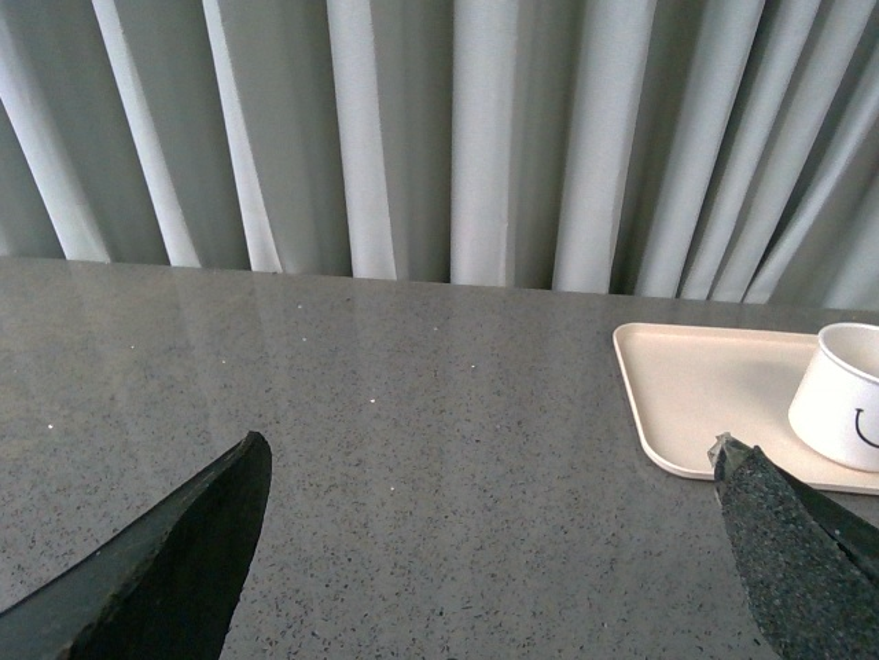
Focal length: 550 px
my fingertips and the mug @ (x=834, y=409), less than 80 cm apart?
yes
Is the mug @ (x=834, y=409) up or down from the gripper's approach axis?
down
